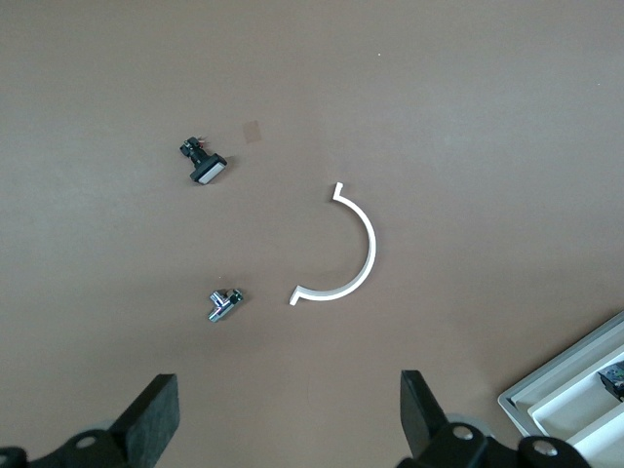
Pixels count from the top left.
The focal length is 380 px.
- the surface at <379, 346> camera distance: 23.4 in
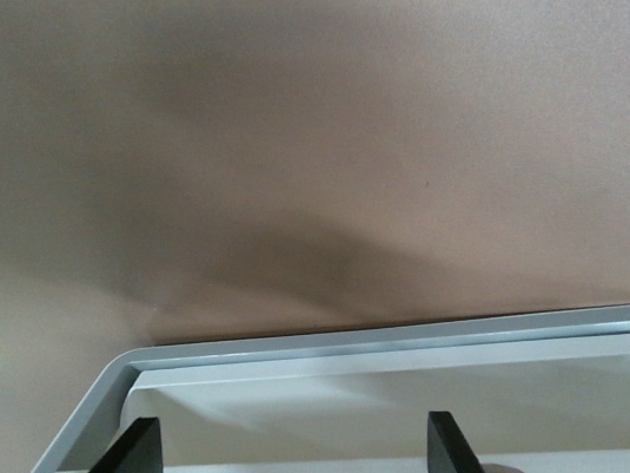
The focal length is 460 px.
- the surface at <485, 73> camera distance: 6.4 in
